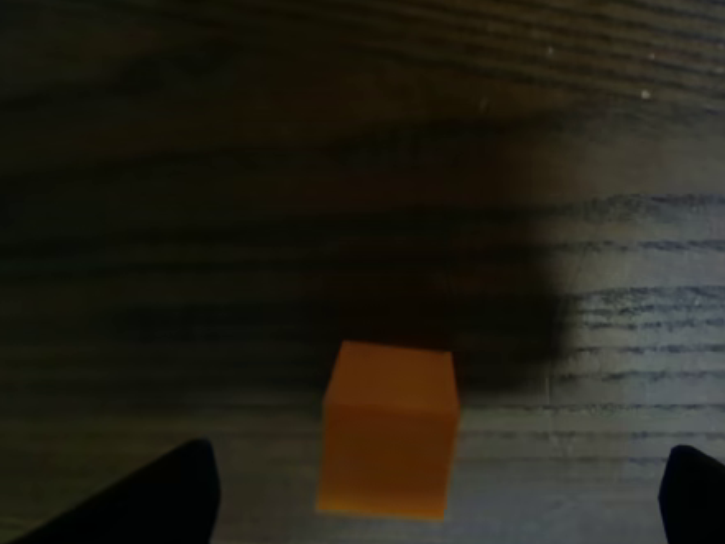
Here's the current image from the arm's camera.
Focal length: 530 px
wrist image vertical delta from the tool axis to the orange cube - up 0.6 centimeters
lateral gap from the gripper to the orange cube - left 0.8 centimeters
